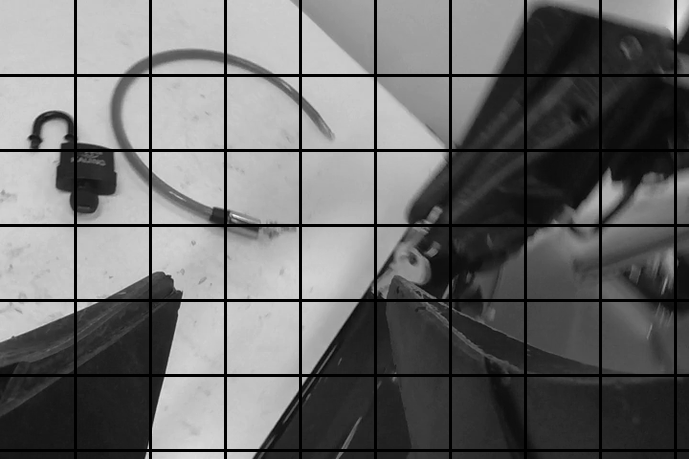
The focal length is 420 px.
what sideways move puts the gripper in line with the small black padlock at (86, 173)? Estimate: 20.6 cm left.
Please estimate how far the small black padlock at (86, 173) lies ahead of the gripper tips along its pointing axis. The small black padlock at (86, 173) is 22.8 cm ahead.
